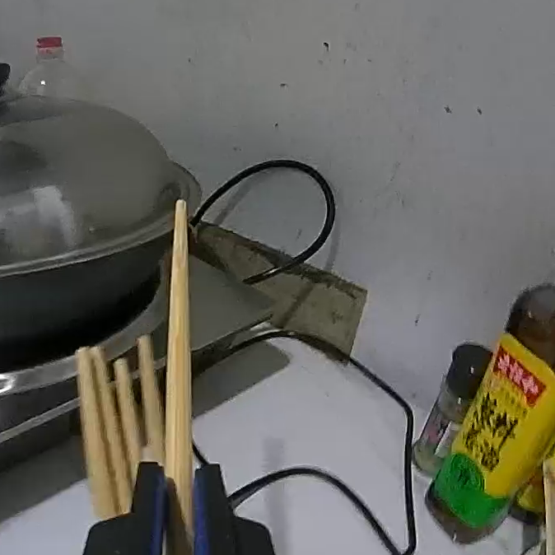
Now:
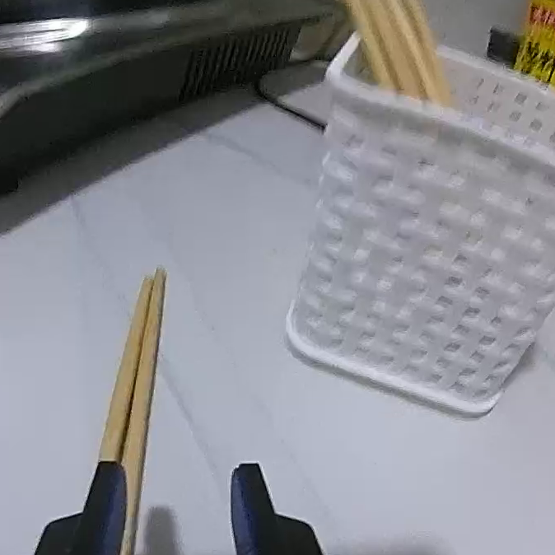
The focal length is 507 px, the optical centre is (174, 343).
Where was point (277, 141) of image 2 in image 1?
hidden
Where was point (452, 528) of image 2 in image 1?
out of view
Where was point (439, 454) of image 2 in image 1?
out of view
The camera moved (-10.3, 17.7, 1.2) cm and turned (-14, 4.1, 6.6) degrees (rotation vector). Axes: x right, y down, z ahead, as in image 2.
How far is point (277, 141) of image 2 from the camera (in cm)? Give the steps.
Match in image 1: hidden, so can't triangulate
Estimated depth ≈ 34.0 cm
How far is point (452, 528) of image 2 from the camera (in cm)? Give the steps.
Match in image 1: out of view, so can't triangulate
Estimated depth ≈ 15.4 cm
